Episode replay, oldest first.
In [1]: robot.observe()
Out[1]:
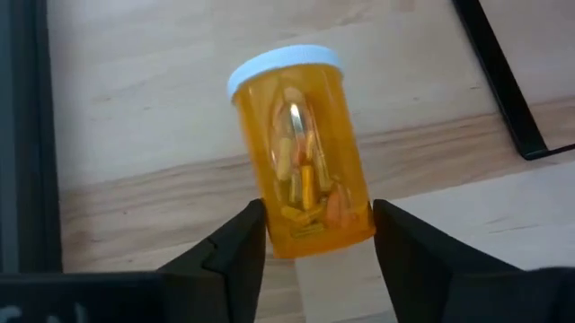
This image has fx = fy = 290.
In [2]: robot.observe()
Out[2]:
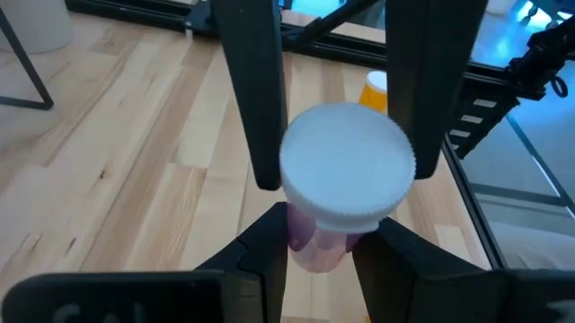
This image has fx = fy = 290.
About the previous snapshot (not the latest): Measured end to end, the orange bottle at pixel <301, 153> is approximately 7 cm.
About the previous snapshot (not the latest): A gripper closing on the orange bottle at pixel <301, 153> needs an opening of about 4 cm.
